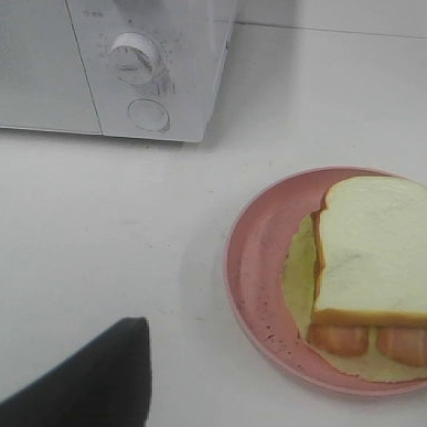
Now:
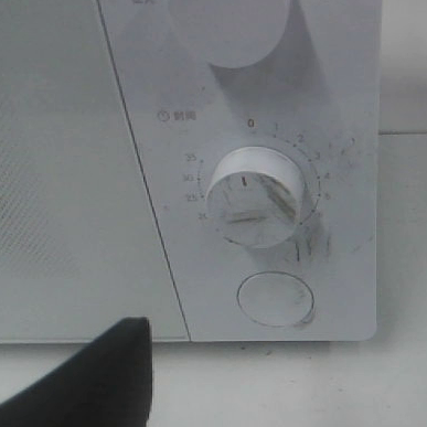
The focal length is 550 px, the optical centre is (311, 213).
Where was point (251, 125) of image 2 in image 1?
[130, 22]
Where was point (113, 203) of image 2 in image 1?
[60, 54]
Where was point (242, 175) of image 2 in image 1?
[125, 47]
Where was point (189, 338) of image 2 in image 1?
[101, 133]
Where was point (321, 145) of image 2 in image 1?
[166, 36]
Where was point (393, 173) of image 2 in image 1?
[247, 51]
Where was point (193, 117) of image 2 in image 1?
[101, 15]
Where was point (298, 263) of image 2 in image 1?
[159, 95]
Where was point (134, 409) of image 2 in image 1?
on the gripper
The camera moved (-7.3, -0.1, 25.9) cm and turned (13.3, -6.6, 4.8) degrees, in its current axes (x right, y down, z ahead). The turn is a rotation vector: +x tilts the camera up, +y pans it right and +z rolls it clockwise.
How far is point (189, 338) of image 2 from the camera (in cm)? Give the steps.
In image 1: (101, 133)
Lens distortion: small
Corrected for the turn = (101, 133) rotated by (-13.3, 6.6, -4.8) degrees = (171, 276)
Parallax in y = 276 − 338 = -62 px
Pixels from centre = 276 − 213 = 63 px
Depth = (focal length × move down − pixels from centre × move ahead) / parallax = (550 × (-0.1) − 63 × 25.9) / (-62) = (-55 − 1631.7) / (-62) = -1686.7 / (-62) = 27.2 cm
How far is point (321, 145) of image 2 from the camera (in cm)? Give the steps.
In image 1: (166, 36)
Lens distortion: small
Corrected for the turn = (166, 36) rotated by (-13.3, 6.6, -4.8) degrees = (229, 181)
Parallax in x = 229 − 321 = -92 px
Pixels from centre = 229 − 311 = -82 px
Depth = (focal length × move right − pixels from centre × move ahead) / parallax = (550 × (-7.3) − (-82) × 25.9) / (-92) = (-4015 − (-2123.8)) / (-92) = -1891.2 / (-92) = 20.6 cm
